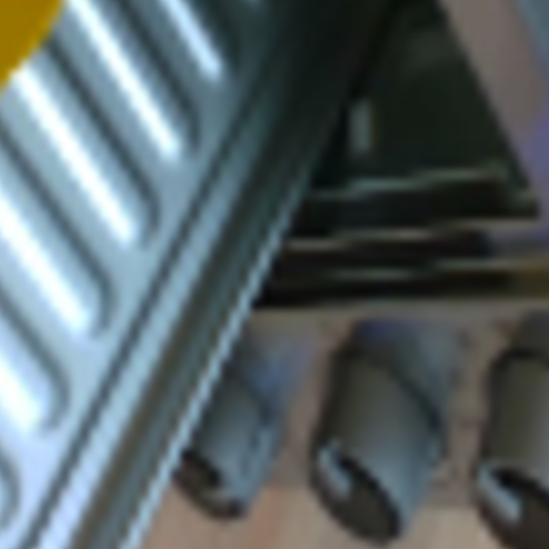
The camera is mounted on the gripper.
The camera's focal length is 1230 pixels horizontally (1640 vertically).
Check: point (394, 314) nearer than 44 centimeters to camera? Yep.
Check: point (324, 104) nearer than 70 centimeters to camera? Yep.
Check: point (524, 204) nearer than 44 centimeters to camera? Yep.
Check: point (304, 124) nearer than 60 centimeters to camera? Yep.
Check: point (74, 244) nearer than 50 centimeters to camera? Yep.
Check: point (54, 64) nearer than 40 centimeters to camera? Yep.
